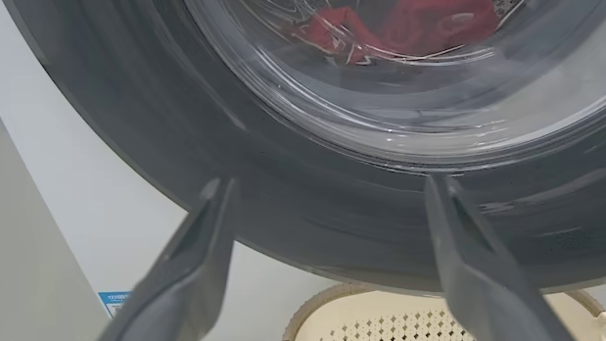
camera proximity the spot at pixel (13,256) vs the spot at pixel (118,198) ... the spot at pixel (118,198)
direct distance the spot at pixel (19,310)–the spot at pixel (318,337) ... 37.8 centimetres
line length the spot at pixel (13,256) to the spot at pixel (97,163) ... 39.5 centimetres
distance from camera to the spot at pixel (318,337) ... 41.5 centimetres
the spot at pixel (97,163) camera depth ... 33.4 centimetres
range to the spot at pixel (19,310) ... 58.3 centimetres
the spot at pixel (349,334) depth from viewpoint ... 42.7 centimetres
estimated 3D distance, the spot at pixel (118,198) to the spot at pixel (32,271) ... 34.3 centimetres
